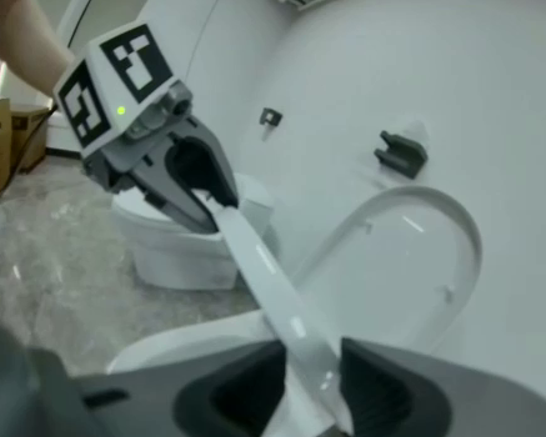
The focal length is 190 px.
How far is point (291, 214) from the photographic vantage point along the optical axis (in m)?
1.059

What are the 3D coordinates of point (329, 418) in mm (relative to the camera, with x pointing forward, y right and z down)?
(262, 103, 441)

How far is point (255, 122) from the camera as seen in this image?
1.800m

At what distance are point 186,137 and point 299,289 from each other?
501 mm

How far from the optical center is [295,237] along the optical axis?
39.20 inches

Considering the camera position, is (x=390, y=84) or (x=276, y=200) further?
(x=276, y=200)

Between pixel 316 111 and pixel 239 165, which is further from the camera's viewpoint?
pixel 239 165

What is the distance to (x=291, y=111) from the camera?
4.256ft

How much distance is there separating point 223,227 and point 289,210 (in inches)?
35.88

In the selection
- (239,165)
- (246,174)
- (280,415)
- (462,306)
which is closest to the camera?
(462,306)

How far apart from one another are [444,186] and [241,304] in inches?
44.78

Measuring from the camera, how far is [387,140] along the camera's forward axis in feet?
1.931

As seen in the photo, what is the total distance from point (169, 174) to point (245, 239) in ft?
0.292

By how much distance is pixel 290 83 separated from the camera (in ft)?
4.682

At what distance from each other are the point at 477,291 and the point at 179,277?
1263 mm

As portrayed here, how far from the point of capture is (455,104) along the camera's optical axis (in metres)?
0.439

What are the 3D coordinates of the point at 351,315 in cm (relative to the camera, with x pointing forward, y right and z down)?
(40.7, 19.5, 24.5)

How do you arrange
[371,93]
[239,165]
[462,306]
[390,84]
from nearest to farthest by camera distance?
[462,306] → [390,84] → [371,93] → [239,165]

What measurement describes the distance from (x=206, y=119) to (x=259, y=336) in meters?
2.439

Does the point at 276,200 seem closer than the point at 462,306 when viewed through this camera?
No

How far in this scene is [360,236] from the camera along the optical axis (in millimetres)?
461

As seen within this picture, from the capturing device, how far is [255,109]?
6.217 ft

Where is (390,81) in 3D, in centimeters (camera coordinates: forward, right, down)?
(67.9, 49.4, -65.5)
